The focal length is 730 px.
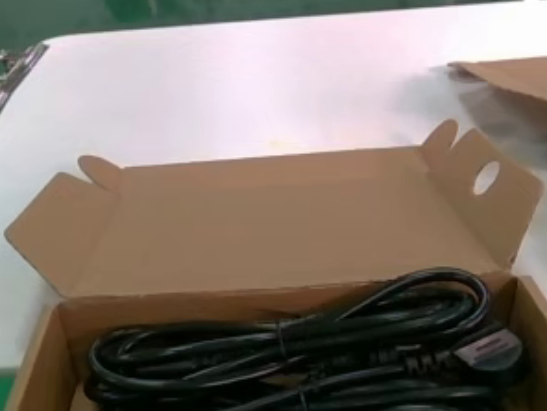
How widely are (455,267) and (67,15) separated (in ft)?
11.819

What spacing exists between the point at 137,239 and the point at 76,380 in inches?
3.94

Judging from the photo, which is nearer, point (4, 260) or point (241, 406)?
point (241, 406)

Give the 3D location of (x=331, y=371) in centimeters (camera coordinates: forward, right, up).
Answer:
(35.7, 2.8, -8.0)

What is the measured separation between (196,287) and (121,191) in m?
0.172

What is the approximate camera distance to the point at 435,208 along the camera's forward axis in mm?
473

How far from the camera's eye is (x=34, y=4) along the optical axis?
385.5 cm

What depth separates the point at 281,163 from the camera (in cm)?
55.2

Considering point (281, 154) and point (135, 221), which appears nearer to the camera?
point (135, 221)

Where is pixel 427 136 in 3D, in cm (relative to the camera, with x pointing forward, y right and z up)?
(56.6, 11.9, 5.4)

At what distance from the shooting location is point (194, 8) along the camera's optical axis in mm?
3528

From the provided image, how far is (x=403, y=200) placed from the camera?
0.486m

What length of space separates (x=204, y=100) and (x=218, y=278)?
0.348m

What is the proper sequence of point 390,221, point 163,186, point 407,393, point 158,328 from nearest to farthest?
point 407,393
point 158,328
point 390,221
point 163,186

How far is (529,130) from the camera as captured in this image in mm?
615

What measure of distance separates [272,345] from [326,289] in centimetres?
4.4

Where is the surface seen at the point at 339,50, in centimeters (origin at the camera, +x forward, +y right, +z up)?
(81.6, 7.4, 17.5)

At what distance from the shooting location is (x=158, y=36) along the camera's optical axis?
907mm

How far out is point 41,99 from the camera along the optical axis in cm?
74.5

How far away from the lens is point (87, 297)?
38.6 cm

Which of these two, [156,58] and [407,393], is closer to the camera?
[407,393]

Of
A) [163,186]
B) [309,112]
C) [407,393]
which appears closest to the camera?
[407,393]

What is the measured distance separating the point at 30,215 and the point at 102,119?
10.76 inches
